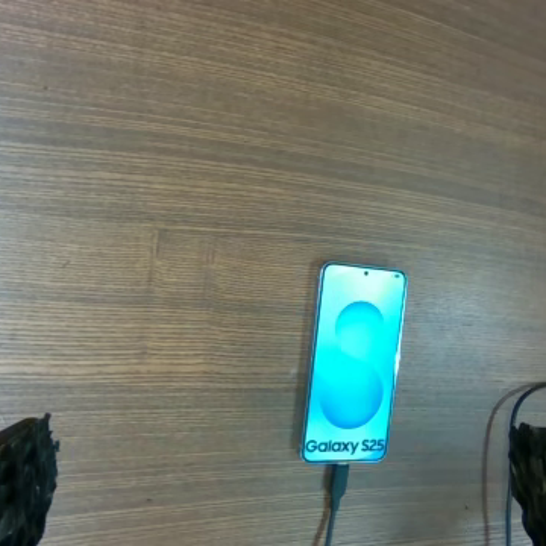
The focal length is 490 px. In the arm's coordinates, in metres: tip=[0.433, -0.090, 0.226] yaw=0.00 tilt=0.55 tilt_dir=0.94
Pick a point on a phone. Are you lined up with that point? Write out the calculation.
Phone: at (361, 298)
Where the gripper would land: (166, 317)
Offset right in the picture ~ 0.140 m
Offset up in the picture ~ 0.011 m
Picture right, in the arm's axes = (cos(yaw), sin(yaw)) = (cos(0.00), sin(0.00)) = (1.000, 0.000)
Picture up, in the arm's axes = (-sin(yaw), cos(yaw)) = (0.000, 1.000)
Move = offset right * picture right + offset up * picture up = 0.140 * (1.000, 0.000) + 0.011 * (0.000, 1.000) = (0.140, 0.011) m
New position = tip + move = (0.433, -0.090) + (0.140, 0.011) = (0.573, -0.079) m
Length of the move = sqrt(0.140**2 + 0.011**2) = 0.140 m
Lined up (within 0.02 m)? 0.140 >= 0.02, so no
